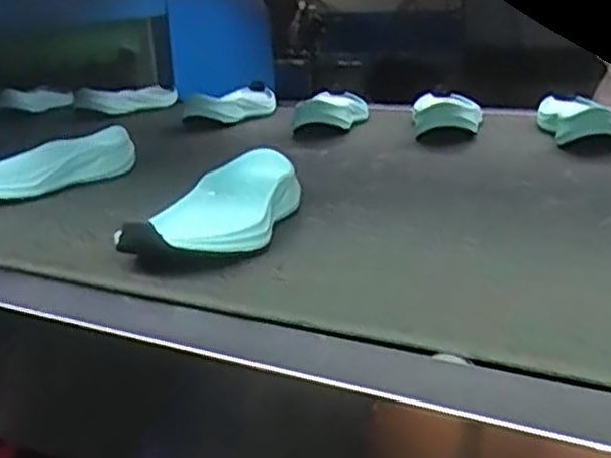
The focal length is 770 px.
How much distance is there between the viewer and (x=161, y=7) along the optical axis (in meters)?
1.272

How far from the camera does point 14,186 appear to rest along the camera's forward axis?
2.274 ft

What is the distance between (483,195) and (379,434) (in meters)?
0.216

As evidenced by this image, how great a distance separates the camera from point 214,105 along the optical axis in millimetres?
1040

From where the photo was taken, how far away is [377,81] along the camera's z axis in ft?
6.841

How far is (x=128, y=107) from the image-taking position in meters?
1.109

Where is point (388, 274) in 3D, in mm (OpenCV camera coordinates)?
(52, 29, 481)

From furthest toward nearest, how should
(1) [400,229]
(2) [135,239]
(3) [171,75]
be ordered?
(3) [171,75] → (1) [400,229] → (2) [135,239]

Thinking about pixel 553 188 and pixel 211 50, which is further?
pixel 211 50

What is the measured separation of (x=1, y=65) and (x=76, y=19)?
5.03 inches

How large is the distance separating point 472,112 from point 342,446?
1.432ft

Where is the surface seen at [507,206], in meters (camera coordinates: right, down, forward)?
(0.159, -0.018, 0.602)

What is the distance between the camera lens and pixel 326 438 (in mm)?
625

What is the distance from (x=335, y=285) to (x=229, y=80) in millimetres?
1148

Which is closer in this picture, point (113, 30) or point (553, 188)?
point (553, 188)

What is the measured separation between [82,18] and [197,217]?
2.484ft

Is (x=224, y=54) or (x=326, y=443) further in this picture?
(x=224, y=54)

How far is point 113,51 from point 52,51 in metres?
0.126

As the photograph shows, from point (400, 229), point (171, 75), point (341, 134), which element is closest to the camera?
point (400, 229)

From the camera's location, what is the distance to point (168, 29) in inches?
51.87

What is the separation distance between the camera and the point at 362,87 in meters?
2.046

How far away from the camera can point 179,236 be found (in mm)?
476

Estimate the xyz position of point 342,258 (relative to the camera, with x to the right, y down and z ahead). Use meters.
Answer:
(0.025, 0.020, 0.514)
